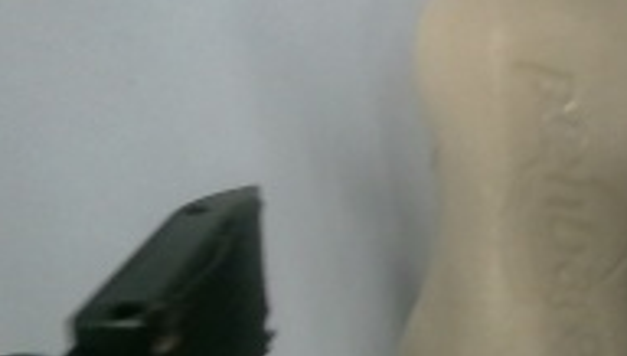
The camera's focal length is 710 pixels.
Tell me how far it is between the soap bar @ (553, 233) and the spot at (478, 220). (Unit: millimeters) approximately 12 mm
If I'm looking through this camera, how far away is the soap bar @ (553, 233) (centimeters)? approximately 11.0 cm
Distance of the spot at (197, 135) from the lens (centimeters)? approximately 14.9 cm
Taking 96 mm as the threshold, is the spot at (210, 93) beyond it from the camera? yes
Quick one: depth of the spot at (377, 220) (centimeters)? approximately 14.5 cm
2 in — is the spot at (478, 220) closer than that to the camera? no
